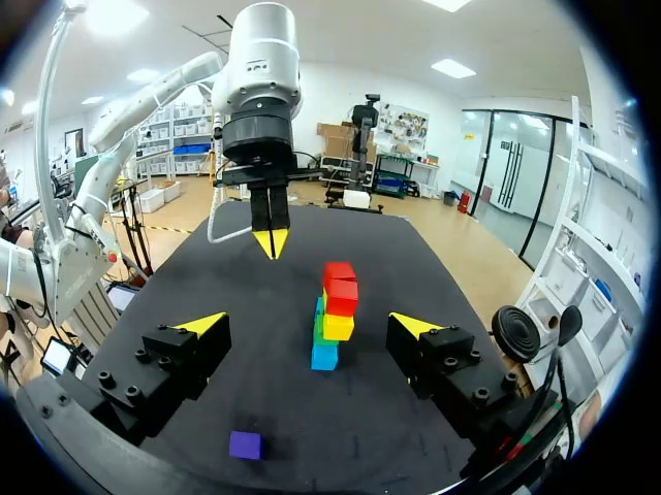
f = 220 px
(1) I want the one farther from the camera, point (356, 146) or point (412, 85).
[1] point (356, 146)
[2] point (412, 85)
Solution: [2] point (412, 85)
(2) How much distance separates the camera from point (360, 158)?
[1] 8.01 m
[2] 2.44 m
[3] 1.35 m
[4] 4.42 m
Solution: [2] 2.44 m
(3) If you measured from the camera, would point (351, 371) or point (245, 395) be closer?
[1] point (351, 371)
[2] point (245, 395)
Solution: [2] point (245, 395)
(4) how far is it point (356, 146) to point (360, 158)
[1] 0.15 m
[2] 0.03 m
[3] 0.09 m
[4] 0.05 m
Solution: [1] 0.15 m
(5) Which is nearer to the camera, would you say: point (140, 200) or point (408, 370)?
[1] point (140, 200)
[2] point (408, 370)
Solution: [2] point (408, 370)
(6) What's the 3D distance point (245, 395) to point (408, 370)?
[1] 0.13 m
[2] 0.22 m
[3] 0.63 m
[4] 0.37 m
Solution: [2] 0.22 m
